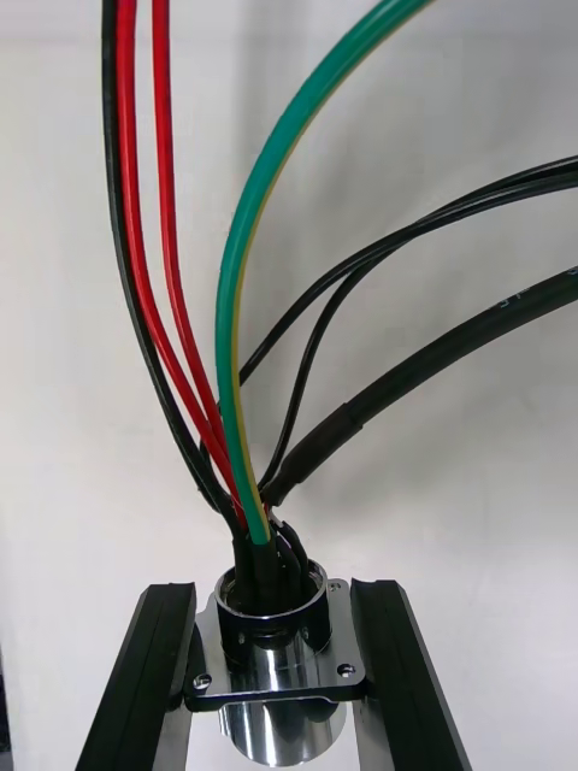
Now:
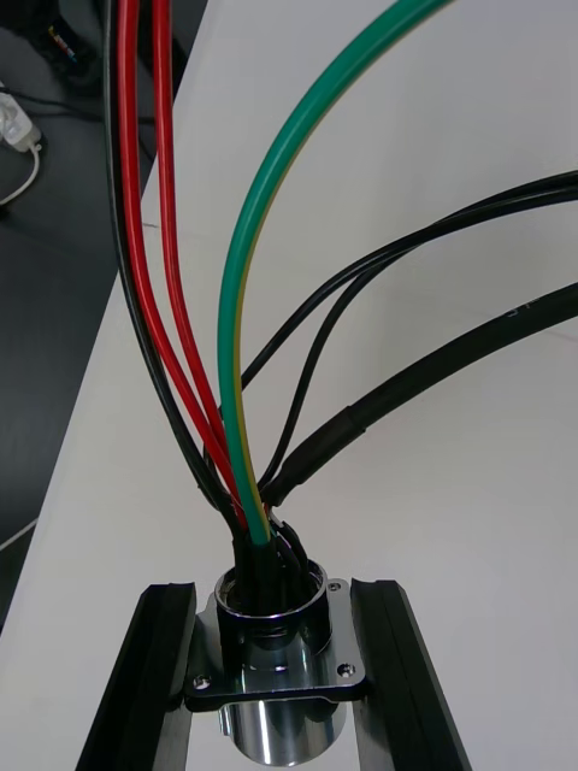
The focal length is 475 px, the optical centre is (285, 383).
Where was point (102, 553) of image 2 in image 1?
[90, 657]
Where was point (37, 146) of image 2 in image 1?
out of view
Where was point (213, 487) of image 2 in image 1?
on the gripper
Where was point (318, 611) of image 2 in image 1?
on the gripper
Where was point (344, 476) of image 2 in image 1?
[510, 495]
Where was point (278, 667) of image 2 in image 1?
moved
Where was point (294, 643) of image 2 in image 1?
moved
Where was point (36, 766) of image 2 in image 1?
out of view
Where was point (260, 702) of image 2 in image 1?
moved
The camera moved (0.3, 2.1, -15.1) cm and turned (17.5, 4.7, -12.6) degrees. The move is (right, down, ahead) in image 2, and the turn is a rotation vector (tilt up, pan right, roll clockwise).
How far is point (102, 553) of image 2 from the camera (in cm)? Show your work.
Same point in image 1: (90, 657)
Lens distortion: small
Without the rotation = (90, 657) rotated by (-17.5, -4.7, 12.6) degrees = (-111, 844)
Disparity in y = 844 - 553 = 291 px
Pixels from centre = 844 - 383 = 461 px
Depth = (focal length × move down - pixels from centre × move ahead) / disparity = (475 × 2.1 - 461 × (-15.1)) / 291 = (997.5 - (-6961.1)) / 291 = 7958.6 / 291 = 27.3 cm
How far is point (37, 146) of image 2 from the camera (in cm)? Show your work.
Same point in image 1: out of view, so can't triangulate
Estimated depth ≈ 111.4 cm
